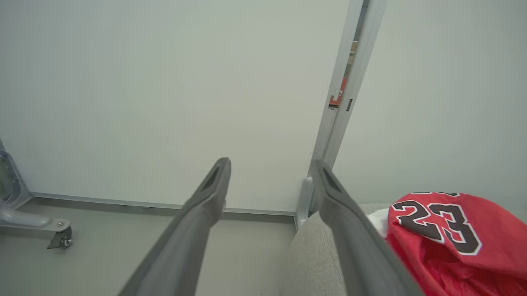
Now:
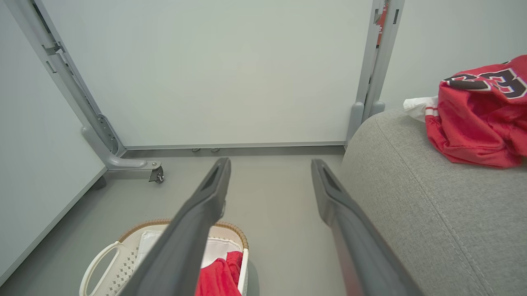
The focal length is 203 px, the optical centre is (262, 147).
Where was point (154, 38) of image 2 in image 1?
[87, 78]
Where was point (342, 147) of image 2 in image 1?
[292, 219]
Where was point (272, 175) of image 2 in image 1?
[210, 248]
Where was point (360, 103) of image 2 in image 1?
[312, 179]
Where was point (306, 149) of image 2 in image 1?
[254, 215]
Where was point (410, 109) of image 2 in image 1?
hidden
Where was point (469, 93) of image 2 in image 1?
[420, 238]
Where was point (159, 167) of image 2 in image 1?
[67, 229]
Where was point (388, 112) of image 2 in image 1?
hidden
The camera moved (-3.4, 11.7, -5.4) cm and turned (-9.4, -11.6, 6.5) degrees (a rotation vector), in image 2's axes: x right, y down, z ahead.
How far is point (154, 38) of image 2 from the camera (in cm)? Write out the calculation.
In image 1: (87, 78)
Lens distortion: too large to triangulate
Depth ≈ 61.5 cm
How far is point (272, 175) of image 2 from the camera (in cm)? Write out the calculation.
In image 1: (210, 248)
Lens distortion: small
With the camera's turn undone = (210, 248) rotated by (9.4, 11.6, -6.5) degrees = (263, 210)
Parallax in y = 210 - 175 = 35 px
Pixels from centre = 210 - 147 = 63 px
Depth = (focal length · move down - pixels from centre · move ahead) / parallax = (203 · 11.7 - 63 · (-5.4)) / 35 = (2375.1 - (-340.2)) / 35 = 2715.3 / 35 = 77.6 cm
